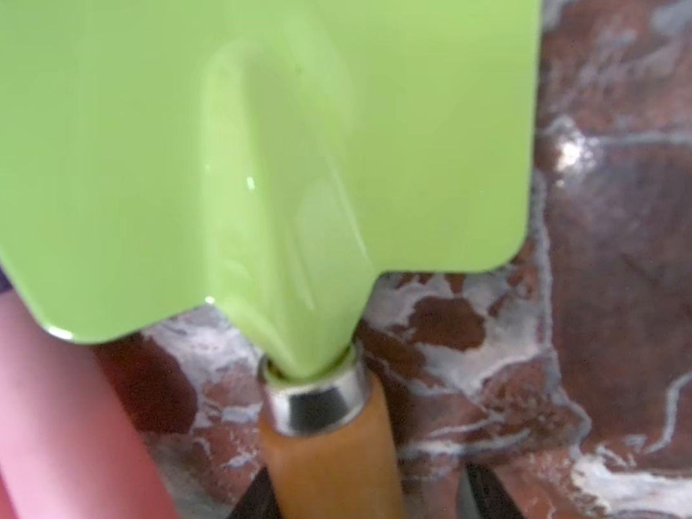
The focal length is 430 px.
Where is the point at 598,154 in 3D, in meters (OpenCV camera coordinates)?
(0.036, -0.014, 0.058)

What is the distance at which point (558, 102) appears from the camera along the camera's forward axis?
0.06 m

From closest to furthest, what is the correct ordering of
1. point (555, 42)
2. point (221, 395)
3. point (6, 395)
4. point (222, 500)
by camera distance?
point (555, 42)
point (6, 395)
point (221, 395)
point (222, 500)

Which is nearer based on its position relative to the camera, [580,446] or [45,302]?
[45,302]

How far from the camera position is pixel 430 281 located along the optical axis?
75 mm

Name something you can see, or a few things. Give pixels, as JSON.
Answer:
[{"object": "green shovel", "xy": [236, 81]}]

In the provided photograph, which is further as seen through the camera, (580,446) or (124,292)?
(580,446)

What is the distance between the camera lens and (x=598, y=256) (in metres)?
0.07

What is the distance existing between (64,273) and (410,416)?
6.9cm

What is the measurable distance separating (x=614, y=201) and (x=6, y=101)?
8.1 centimetres

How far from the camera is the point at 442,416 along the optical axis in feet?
0.31

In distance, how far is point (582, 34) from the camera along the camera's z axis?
5.1 cm

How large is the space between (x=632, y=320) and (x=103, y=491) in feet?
0.33

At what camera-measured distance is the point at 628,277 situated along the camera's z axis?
6.9cm

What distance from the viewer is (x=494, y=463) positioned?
100mm

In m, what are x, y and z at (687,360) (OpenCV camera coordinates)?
(0.063, 0.017, 0.076)

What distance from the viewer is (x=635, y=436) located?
0.291 ft
